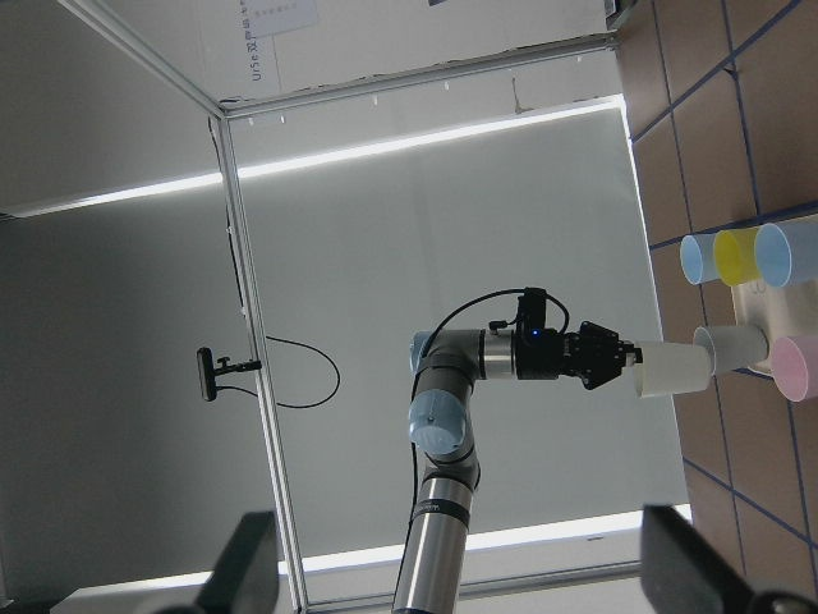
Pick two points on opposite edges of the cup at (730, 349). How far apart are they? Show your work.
Real span ~ 6.5 cm
Edges: (729, 327), (731, 370)
Span in the image = sqrt((731 - 729)**2 + (370 - 327)**2) = 43 px
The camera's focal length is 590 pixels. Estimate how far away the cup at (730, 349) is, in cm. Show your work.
Depth = focal length * real span / span in the image = 590 * 6.5 / 43 = 89.2 cm
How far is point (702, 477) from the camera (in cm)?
123.5
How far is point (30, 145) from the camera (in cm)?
267.4
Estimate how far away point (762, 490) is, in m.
0.983
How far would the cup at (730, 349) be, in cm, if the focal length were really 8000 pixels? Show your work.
Depth = focal length * real span / span in the image = 8000 * 6.5 / 43 = 1209.3 cm
